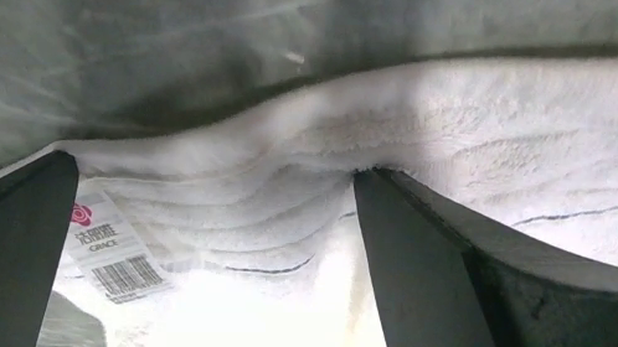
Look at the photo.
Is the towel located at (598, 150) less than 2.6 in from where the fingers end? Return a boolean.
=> false
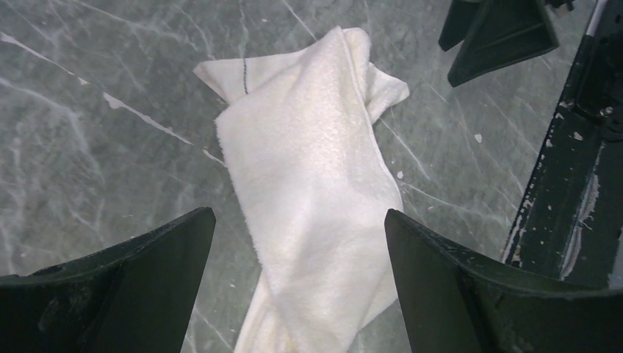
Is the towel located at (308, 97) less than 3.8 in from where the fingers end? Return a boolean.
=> false
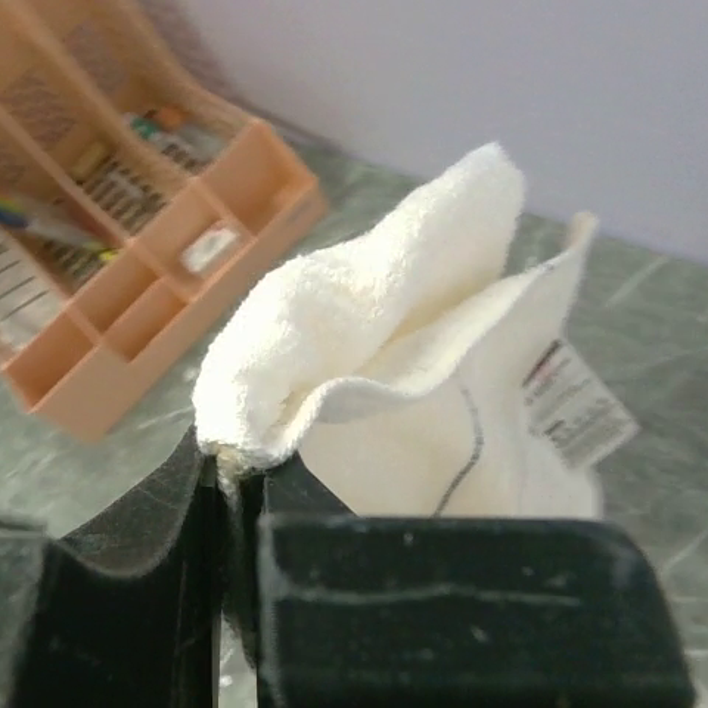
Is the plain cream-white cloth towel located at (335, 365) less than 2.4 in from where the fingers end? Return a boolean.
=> true
